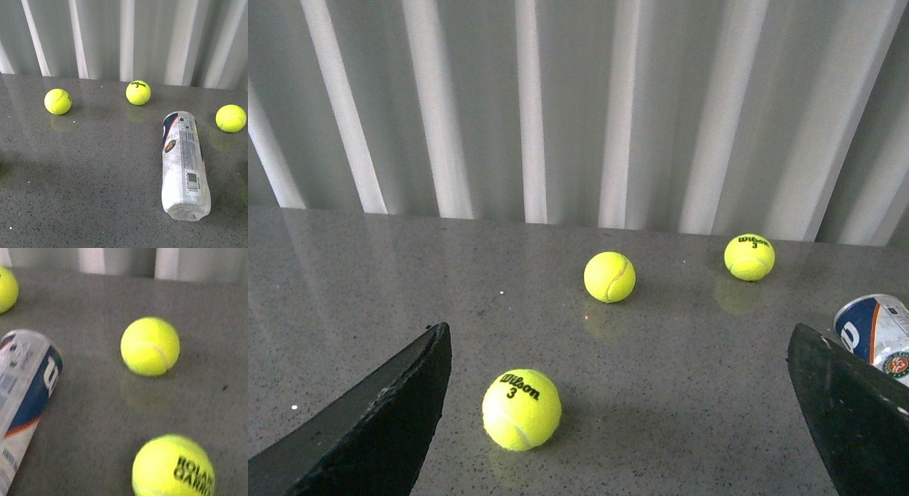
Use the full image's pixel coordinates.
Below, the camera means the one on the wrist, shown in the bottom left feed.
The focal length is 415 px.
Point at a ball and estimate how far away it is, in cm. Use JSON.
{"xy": [172, 477], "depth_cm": 30.7}
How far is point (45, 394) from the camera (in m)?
0.415
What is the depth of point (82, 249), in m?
0.680
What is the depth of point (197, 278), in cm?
65.9
